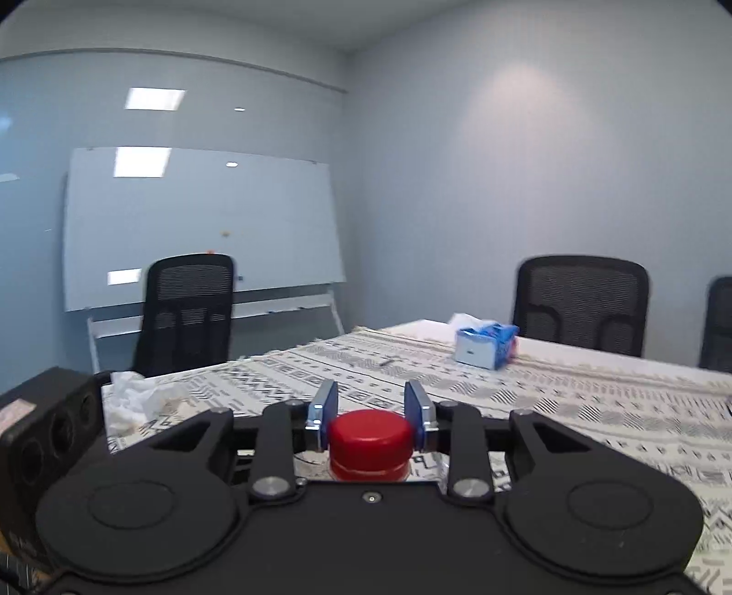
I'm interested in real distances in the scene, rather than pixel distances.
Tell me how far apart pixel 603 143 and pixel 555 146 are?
0.928ft

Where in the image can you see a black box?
(46,435)

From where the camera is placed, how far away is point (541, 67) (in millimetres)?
1452

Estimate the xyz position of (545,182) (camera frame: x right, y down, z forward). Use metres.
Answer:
(0.935, -0.686, 1.590)

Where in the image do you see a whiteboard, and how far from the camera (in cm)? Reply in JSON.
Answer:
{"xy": [201, 224], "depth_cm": 184.1}

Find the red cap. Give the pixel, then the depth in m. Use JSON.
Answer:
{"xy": [369, 435], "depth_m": 0.105}

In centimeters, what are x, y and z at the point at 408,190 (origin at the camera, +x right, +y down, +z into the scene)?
(25.1, -81.6, 223.1)

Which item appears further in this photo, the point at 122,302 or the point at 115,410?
the point at 122,302

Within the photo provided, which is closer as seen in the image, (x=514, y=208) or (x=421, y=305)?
(x=514, y=208)

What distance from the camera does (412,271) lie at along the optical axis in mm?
2269

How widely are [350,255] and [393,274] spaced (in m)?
0.461

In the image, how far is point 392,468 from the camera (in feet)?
0.344

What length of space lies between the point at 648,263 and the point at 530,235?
26.88 inches

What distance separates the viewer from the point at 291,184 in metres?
2.287

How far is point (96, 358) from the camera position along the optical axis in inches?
52.27

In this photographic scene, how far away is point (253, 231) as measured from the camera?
81.73 inches

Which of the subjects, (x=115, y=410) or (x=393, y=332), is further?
(x=393, y=332)

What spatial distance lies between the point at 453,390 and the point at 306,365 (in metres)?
0.327

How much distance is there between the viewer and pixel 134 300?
1.542m

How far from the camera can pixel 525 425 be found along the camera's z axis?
0.082 m
